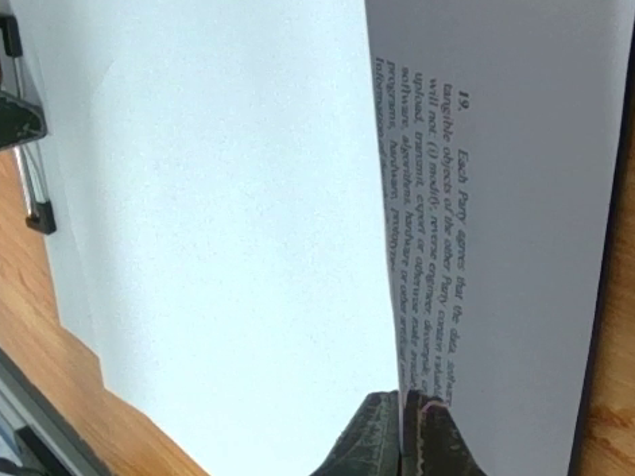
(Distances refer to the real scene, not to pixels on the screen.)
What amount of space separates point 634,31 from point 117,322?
29.4 cm

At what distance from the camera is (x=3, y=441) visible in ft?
2.219

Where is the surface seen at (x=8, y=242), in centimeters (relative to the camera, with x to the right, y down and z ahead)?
(-16.8, 0.3, 49.6)

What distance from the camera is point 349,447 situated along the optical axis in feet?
0.373

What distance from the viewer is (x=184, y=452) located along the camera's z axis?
377 millimetres

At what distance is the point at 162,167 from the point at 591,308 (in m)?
0.174

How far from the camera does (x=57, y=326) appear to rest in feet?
1.570

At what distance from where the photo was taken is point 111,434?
0.458 metres

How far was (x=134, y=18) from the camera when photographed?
0.916 ft

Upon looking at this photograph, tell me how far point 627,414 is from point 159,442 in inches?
10.94

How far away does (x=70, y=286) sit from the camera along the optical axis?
42.9 cm

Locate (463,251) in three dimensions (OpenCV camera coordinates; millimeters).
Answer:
(32, 3, 188)

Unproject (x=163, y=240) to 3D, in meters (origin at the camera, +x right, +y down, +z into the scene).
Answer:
(-0.053, 0.002, 0.316)

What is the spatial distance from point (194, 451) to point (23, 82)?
0.552ft

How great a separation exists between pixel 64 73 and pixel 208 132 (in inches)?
4.27

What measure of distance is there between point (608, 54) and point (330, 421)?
5.74 inches

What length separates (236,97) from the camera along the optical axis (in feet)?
0.796

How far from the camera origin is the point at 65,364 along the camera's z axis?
48.9 centimetres
